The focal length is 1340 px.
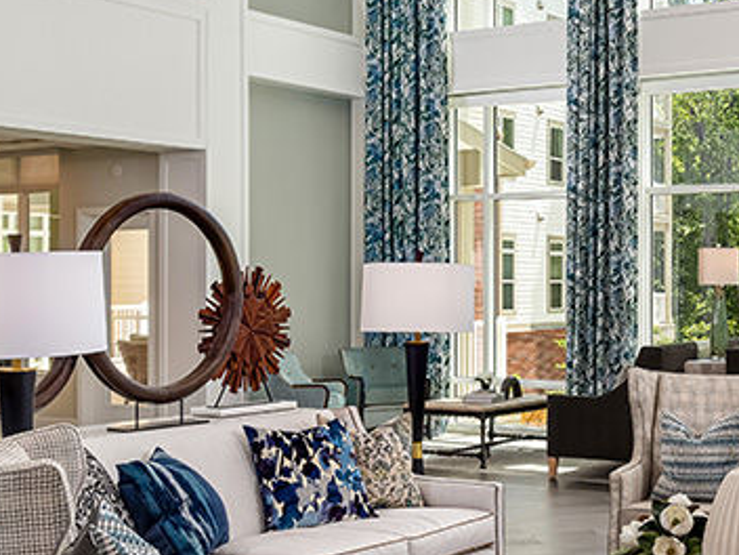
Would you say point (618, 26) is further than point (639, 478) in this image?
Yes

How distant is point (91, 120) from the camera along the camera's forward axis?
9.65 metres

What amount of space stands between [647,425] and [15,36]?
207 inches

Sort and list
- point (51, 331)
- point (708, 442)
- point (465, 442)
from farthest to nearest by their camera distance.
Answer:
point (465, 442) → point (708, 442) → point (51, 331)

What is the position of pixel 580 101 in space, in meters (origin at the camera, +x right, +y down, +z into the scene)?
(1.70, -1.41, 10.63)

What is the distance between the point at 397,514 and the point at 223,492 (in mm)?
793

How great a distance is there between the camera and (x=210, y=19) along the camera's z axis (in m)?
10.6

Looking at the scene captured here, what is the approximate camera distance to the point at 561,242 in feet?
38.5

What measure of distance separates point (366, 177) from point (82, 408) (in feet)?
10.3

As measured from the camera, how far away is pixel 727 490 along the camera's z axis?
380 centimetres

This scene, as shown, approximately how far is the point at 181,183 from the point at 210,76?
2.87ft

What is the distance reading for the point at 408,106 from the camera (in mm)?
11880

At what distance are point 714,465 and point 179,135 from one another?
19.2ft

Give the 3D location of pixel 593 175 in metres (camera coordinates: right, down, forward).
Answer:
(1.79, -0.82, 10.59)

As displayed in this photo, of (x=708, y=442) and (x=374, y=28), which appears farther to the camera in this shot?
(x=374, y=28)

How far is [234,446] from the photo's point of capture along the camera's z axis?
5.17 m

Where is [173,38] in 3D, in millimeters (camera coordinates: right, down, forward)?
(-1473, -1809, 10299)

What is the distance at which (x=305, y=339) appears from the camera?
11.8 m

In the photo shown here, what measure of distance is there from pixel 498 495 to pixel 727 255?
5.14 meters

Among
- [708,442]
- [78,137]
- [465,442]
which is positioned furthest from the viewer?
[465,442]

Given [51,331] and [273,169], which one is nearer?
[51,331]

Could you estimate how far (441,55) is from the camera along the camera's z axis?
1175 cm

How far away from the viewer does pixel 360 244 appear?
40.6 ft
